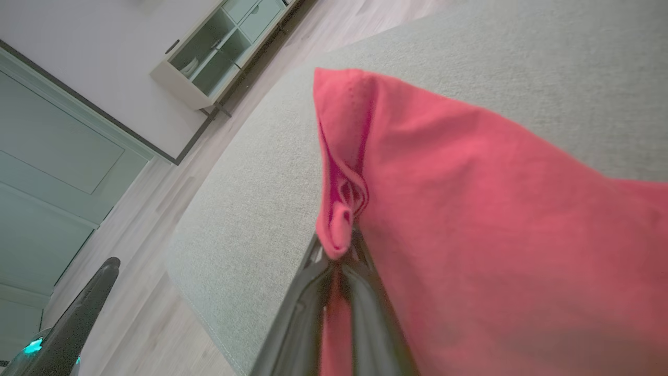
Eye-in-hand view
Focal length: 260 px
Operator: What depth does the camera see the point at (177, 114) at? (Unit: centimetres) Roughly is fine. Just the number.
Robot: 202
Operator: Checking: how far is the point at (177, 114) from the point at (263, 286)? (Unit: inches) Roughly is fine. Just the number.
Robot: 90
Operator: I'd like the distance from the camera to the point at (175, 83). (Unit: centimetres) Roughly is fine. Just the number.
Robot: 176
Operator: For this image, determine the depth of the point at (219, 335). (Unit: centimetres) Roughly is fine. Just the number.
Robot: 27
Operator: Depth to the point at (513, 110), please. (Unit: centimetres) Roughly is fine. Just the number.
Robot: 17
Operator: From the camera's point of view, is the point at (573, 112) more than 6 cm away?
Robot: Yep.
